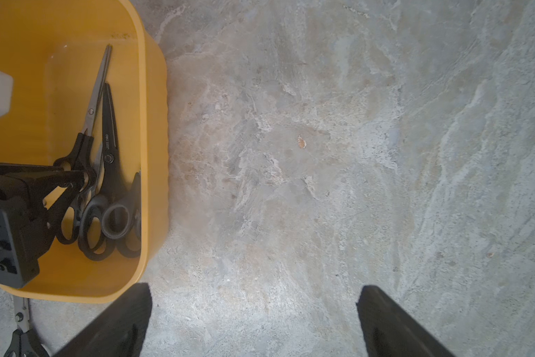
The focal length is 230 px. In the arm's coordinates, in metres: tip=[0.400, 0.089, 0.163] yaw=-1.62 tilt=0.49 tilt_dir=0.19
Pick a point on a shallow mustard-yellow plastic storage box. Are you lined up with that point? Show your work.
Shallow mustard-yellow plastic storage box: at (41, 30)
Where the gripper would land: (272, 214)
Offset right in the image ≈ -0.226 m
Offset up in the image ≈ 0.172 m
Image right, in the arm's axes = (cos(yaw), sin(yaw)) = (cos(-1.62), sin(-1.62)) = (-0.049, -0.999)
Image up, in the arm's axes = (-sin(yaw), cos(yaw)) = (0.999, -0.049)
Move = offset right × image right + offset up × image up = -0.226 × (-0.049, -0.999) + 0.172 × (0.999, -0.049) = (0.183, 0.217) m
New position = tip + move = (0.400, 0.089) + (0.183, 0.217) = (0.583, 0.306) m
Length of the move = √(0.183² + 0.217²) = 0.284 m
Lined up (within 0.02 m)? 0.284 ≥ 0.02, so no
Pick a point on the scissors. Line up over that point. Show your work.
Scissors: at (115, 203)
Where the gripper would land: (272, 214)
Offset right in the image ≈ -0.168 m
Offset up in the image ≈ 0.010 m
Image right, in the arm's axes = (cos(yaw), sin(yaw)) = (cos(-1.62), sin(-1.62)) = (-0.049, -0.999)
Image up, in the arm's axes = (-sin(yaw), cos(yaw)) = (0.999, -0.049)
Move = offset right × image right + offset up × image up = -0.168 × (-0.049, -0.999) + 0.010 × (0.999, -0.049) = (0.018, 0.167) m
New position = tip + move = (0.400, 0.089) + (0.018, 0.167) = (0.418, 0.256) m
Length of the move = √(0.018² + 0.167²) = 0.168 m
Lined up to begin with (within 0.02 m)? 0.168 ≥ 0.02, so no
